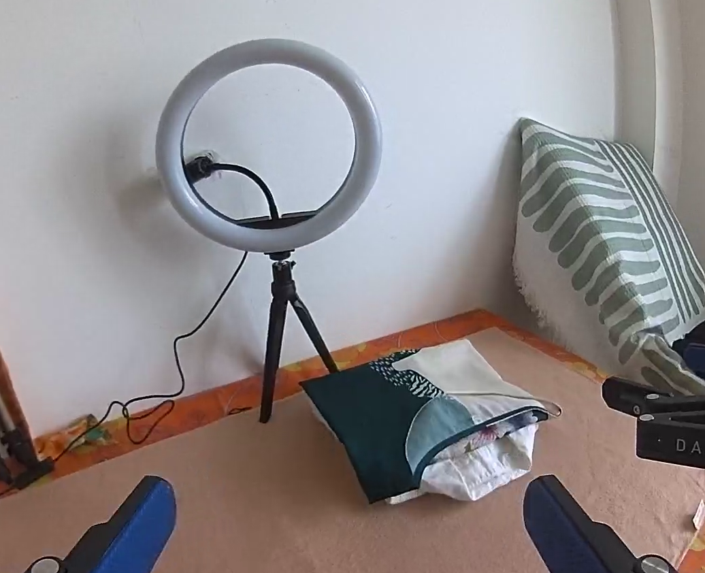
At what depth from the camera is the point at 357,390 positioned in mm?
502

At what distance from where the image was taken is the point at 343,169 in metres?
0.625

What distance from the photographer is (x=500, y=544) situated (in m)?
0.333

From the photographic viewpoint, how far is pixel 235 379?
24.99 inches

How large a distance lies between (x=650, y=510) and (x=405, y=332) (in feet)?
1.741

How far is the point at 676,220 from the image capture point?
0.911 m

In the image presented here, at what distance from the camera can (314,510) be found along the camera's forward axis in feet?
1.266

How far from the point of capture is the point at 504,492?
1.308 feet

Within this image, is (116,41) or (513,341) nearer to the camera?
(116,41)

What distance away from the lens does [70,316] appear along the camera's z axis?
1.546 ft

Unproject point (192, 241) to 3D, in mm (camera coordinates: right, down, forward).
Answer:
(-215, -66, 542)

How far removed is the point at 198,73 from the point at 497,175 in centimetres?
61.4

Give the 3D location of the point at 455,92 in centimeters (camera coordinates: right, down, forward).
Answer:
(18.2, -35.5, 68.9)

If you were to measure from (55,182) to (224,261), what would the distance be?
10.48 inches

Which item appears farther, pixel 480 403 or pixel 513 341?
pixel 513 341

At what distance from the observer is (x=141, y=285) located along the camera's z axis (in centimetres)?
51.9

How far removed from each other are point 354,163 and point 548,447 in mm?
419

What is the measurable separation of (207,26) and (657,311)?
3.150 feet

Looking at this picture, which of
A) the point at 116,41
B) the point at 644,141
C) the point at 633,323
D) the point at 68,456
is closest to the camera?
the point at 116,41

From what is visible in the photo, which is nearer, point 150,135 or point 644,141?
point 150,135

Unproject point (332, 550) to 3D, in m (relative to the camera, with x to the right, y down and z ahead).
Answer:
(-0.019, 0.244, 0.338)

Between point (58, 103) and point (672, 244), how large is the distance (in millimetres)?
1274

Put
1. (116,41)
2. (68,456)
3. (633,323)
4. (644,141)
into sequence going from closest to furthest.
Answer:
(116,41) < (68,456) < (633,323) < (644,141)
